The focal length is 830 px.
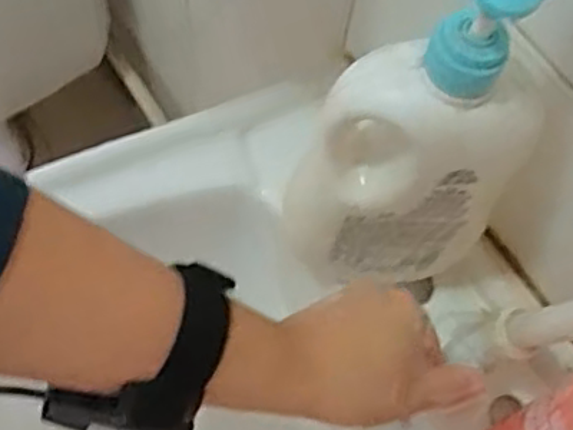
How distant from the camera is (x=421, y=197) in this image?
0.434 m

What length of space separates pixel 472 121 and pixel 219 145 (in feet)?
0.791

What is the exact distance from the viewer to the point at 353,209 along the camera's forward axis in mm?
454

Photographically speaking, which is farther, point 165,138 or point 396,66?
point 165,138

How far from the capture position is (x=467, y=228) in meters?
0.476

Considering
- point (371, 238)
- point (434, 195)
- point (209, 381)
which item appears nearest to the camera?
point (209, 381)

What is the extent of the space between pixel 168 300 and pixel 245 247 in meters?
0.270

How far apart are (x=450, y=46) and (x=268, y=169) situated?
0.251 meters

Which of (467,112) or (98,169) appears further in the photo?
(98,169)

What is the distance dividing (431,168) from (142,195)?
9.39 inches

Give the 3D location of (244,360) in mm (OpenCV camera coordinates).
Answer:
(-18, 60, 346)

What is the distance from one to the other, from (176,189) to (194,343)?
25.6 centimetres

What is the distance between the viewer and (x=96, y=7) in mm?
1010

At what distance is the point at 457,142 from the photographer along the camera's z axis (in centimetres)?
39.6

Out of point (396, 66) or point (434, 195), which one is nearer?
point (396, 66)

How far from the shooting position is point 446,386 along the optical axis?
1.345 feet

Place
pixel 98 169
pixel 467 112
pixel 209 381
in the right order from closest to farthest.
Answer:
pixel 209 381
pixel 467 112
pixel 98 169

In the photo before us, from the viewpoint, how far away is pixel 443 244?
1.619ft

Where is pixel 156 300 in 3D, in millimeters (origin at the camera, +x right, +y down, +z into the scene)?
(-50, 33, 320)

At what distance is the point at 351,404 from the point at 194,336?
0.282 feet

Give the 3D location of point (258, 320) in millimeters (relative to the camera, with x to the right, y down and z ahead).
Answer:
(-12, 45, 361)

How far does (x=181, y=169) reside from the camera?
58.2 centimetres

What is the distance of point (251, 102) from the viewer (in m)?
0.591
